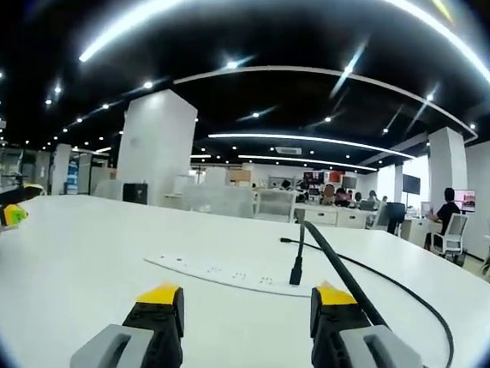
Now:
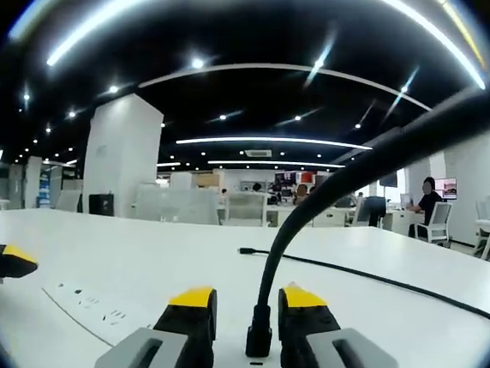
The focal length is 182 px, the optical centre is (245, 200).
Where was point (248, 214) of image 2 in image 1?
[277, 210]
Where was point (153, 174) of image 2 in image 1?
[187, 167]
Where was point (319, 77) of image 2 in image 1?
[348, 82]
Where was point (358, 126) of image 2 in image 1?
[386, 130]
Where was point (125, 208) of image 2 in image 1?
[159, 198]
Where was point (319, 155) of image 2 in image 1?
[347, 156]
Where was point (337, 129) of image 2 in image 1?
[365, 131]
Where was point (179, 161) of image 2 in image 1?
[210, 154]
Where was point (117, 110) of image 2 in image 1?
[152, 104]
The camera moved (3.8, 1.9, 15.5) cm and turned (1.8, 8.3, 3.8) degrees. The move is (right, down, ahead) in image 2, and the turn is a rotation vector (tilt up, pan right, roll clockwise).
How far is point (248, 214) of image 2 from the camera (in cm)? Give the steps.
In image 1: (277, 210)
Lens distortion: small
Without the rotation = (277, 210) rotated by (-1.8, -8.3, -3.8) degrees = (251, 214)
Parallax in x = 251 - 248 = 3 px, too small to triangulate
Depth ≈ 199.4 cm
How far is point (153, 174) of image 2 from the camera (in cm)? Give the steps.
In image 1: (187, 167)
Lens distortion: too large to triangulate
Depth ≈ 303.5 cm
